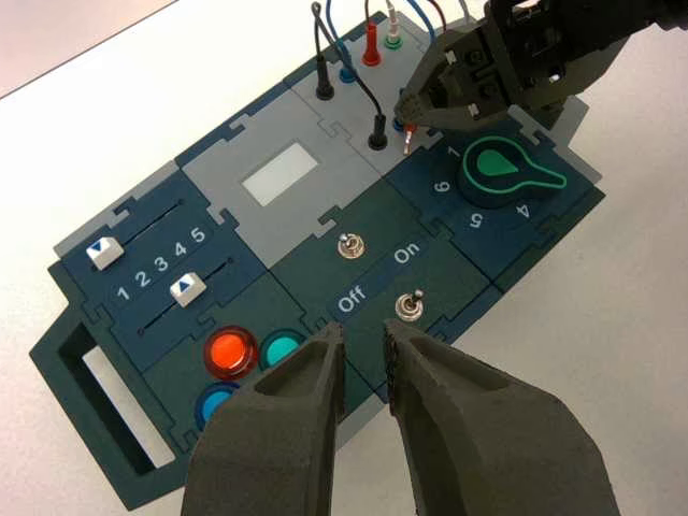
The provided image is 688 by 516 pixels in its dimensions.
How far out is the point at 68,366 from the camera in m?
0.29

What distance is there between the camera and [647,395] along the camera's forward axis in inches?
13.92

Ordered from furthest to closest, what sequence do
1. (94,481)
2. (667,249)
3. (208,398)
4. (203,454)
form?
1. (667,249)
2. (94,481)
3. (208,398)
4. (203,454)

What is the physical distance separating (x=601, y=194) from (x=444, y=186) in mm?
103

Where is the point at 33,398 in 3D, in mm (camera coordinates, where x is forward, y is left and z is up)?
(342, 234, -106)

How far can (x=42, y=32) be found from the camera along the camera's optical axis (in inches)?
16.68

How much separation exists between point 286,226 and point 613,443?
0.29 metres

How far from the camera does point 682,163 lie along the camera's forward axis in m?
0.41

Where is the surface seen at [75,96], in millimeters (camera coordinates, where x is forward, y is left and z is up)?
(426, 250, 151)

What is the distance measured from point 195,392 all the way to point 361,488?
0.441 ft

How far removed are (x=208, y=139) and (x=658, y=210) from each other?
0.38m

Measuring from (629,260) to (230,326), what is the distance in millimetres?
324

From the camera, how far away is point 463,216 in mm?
311

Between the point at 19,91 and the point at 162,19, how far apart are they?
15.1cm

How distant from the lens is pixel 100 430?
276 millimetres

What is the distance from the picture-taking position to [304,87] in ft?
1.14

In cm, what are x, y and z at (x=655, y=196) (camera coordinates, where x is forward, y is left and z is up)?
(40.4, -26.8, 5.3)

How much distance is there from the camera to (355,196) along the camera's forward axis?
1.050 ft

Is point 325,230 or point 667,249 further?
point 667,249

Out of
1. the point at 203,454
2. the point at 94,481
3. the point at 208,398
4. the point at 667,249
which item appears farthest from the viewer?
the point at 667,249

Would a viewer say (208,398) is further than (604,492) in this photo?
Yes

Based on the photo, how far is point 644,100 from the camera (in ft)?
1.42

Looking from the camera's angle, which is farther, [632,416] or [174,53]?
[174,53]
